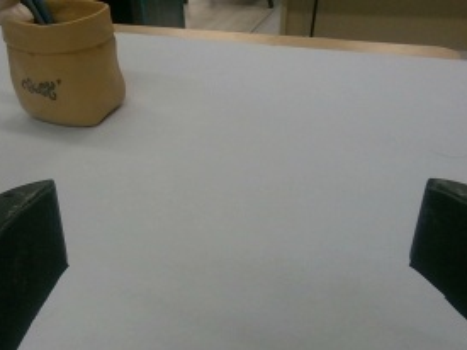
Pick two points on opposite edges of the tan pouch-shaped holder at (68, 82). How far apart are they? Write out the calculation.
Actual size: about 8.1 cm
Opposite edges: (10, 75), (117, 53)
Apparent size = sqrt((117 - 10)^2 + (75 - 53)^2) = 109 px
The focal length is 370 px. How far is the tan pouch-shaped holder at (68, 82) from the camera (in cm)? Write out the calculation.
Distance from the camera = focal length * actual size / apparent size = 370 * 8.1 / 109 = 27.5 cm
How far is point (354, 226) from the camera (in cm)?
19.5
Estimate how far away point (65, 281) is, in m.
0.178
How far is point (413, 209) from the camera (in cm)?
20.2
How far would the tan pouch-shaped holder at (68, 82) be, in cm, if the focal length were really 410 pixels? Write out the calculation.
Distance from the camera = focal length * actual size / apparent size = 410 * 8.1 / 109 = 30.5 cm
